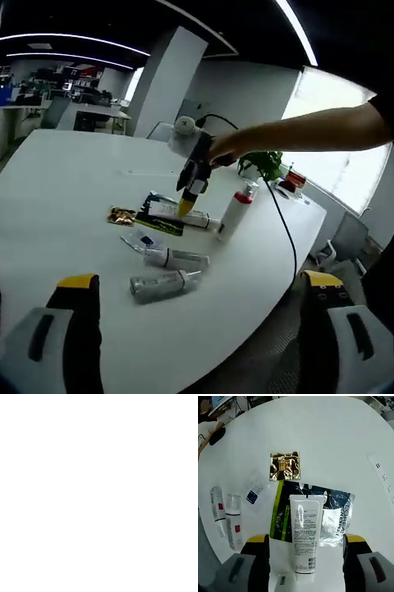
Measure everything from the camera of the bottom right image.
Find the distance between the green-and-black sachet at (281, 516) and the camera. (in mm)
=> It's about 168 mm away.
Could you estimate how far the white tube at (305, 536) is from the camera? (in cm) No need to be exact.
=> 14 cm or so.
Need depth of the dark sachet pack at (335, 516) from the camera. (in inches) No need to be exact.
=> Looks like 6 in.
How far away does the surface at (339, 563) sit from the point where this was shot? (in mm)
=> 149 mm, roughly.
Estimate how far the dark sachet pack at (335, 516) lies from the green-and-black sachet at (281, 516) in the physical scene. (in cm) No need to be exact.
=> Close to 11 cm.
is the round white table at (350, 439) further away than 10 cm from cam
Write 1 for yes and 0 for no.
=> 1
